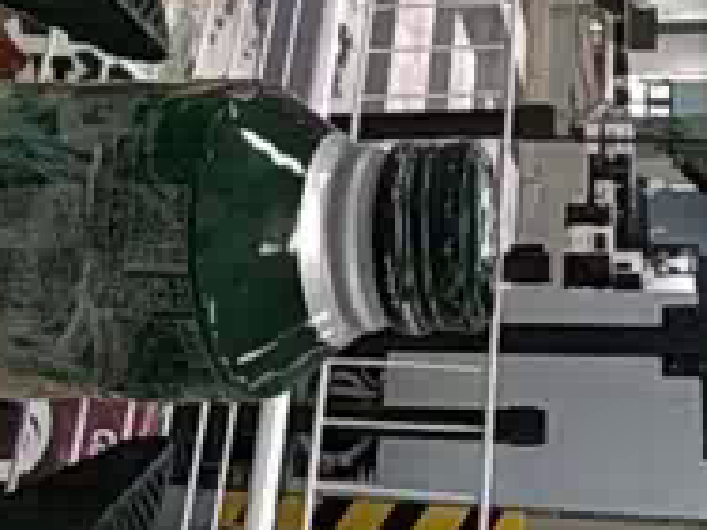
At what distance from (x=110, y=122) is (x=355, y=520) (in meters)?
1.989

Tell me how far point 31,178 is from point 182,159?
29mm

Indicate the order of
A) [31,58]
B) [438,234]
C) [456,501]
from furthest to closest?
[456,501], [31,58], [438,234]

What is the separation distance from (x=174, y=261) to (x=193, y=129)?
0.023 metres

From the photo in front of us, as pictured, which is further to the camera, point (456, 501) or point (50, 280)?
point (456, 501)

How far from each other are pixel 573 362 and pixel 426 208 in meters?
1.997

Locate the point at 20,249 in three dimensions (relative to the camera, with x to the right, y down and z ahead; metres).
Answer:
(-0.056, -0.003, 0.151)

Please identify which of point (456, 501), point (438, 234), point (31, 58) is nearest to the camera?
point (438, 234)

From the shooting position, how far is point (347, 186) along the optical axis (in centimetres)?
15.0

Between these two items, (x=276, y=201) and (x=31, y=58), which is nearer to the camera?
(x=276, y=201)

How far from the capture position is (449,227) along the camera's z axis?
0.144 m

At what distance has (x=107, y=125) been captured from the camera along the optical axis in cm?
15.3

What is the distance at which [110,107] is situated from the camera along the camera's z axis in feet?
0.511

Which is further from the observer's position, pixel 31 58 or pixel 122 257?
pixel 31 58

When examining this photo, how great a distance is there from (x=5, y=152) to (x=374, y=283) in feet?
0.228

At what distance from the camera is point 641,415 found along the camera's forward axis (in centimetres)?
194.2

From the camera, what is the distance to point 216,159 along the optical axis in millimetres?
142

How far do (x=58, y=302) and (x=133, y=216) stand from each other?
2.2 cm

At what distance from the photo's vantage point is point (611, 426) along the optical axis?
195.6 cm

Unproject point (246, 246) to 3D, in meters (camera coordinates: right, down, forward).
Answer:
(-0.017, -0.003, 0.143)

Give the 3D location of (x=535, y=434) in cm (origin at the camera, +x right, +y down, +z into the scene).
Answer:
(34.1, 31.5, 149.5)

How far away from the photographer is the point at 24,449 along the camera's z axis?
1.271ft

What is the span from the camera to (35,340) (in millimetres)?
156
